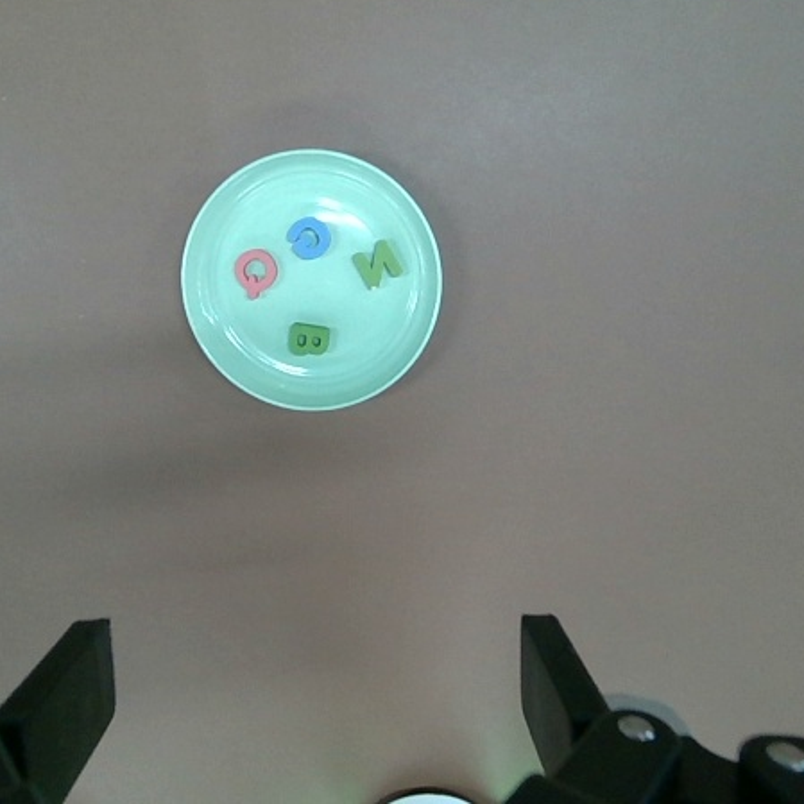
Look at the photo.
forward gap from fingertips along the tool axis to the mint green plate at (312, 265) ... 39.5 cm
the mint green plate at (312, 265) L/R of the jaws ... left
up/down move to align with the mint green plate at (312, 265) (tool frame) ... up: 10.2 cm
